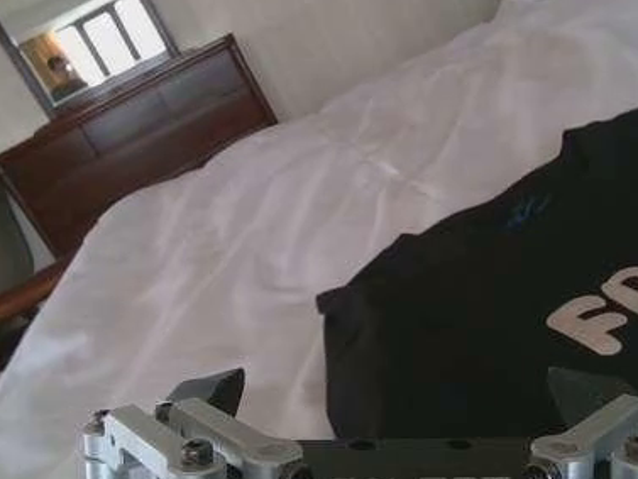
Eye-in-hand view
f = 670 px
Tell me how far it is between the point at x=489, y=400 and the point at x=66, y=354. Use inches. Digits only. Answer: 20.2
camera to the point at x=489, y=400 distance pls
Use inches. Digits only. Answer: 11.4
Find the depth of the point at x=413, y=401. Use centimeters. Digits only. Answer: 30.0
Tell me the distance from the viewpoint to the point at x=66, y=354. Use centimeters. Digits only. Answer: 68.3
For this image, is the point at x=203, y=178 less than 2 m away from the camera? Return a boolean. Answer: True
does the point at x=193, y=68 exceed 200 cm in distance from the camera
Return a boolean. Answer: True
